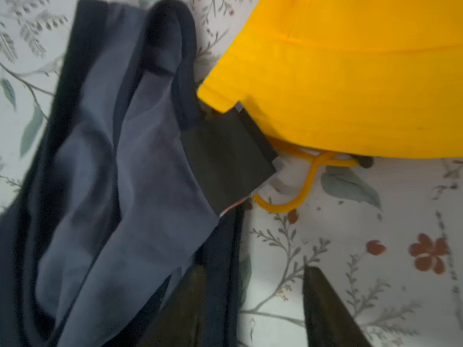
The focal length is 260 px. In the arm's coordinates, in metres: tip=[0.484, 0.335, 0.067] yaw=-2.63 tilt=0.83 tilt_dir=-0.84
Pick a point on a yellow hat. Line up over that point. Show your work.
Yellow hat: at (431, 36)
Where the gripper would land: (274, 269)
Offset right in the picture ≈ 0.086 m
Offset up in the picture ≈ 0.106 m
Picture right, in the arm's axes = (cos(yaw), sin(yaw)) = (cos(-2.63), sin(-2.63)) = (-0.872, -0.490)
Picture up, in the arm's axes = (-sin(yaw), cos(yaw)) = (0.490, -0.872)
Move = offset right · picture right + offset up · picture up = 0.086 · (-0.872, -0.490) + 0.106 · (0.490, -0.872) = (-0.023, -0.135) m
Goal = tip + move = (0.484, 0.335) + (-0.023, -0.135) = (0.461, 0.200) m
Distance to move = √((-0.023)² + (-0.135)²) = 0.137 m
Lined up to begin with (within 0.02 m)? 0.137 ≥ 0.02, so no
